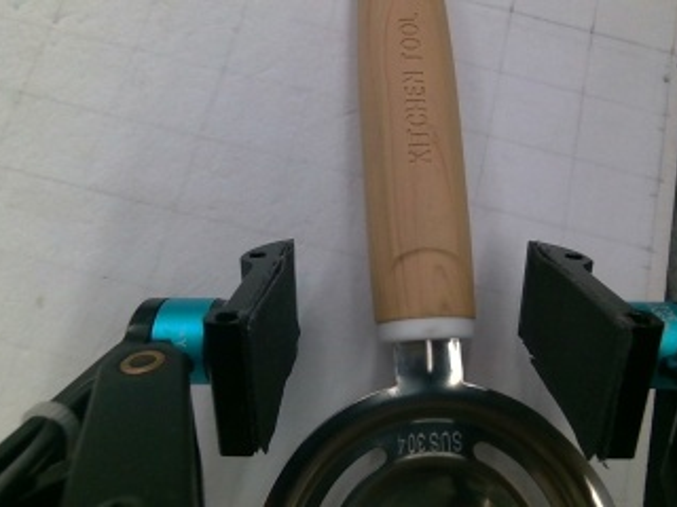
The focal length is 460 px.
### Now determine: the spot at (x=318, y=432) or the spot at (x=299, y=216), which is farther from the camera?
A) the spot at (x=318, y=432)
B) the spot at (x=299, y=216)
B)

### How far does the spot at (x=26, y=258) lie from the point of view of this shot?
A) 20.7 centimeters
B) 11.3 centimeters
B)

### How far is the spot at (x=248, y=463) from me, looking through this camera?
A) 10.2 centimeters
B) 1.8 centimeters
C) 3.2 centimeters
D) 5.7 centimeters
A)

### need distance the spot at (x=299, y=216) to the spot at (x=563, y=317)
A) 10.3 centimeters
B) 6.5 centimeters
C) 16.3 centimeters
B)

### Which of the two, the spot at (x=563, y=317) or the spot at (x=460, y=197), is further from the camera?
A) the spot at (x=460, y=197)
B) the spot at (x=563, y=317)
A)

### depth from camera for the spot at (x=472, y=315)
A) 9.4 centimeters
B) 16.1 centimeters
A)

